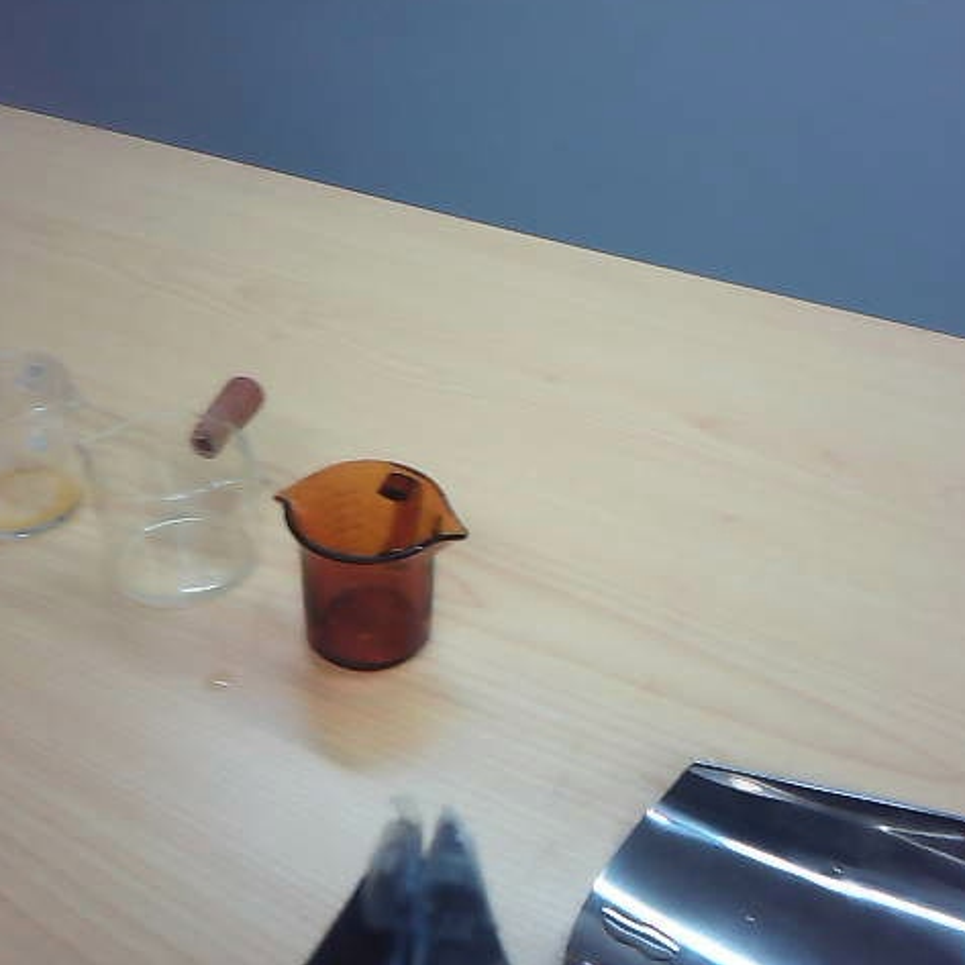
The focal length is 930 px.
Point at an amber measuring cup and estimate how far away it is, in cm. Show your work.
Pixel: (370, 523)
Opposite edges: (359, 462), (404, 659)
Size in pixels = √((404 - 359)² + (659 - 462)²) = 202 px
Real size ≈ 7.8 cm
Distance = focal length · real size / size in pixels = 930 · 7.8 / 202 = 35.9 cm
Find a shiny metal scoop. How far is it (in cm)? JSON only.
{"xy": [751, 870], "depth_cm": 28.7}
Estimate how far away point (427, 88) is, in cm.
68.3
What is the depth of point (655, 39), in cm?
60.1
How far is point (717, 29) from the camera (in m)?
0.584
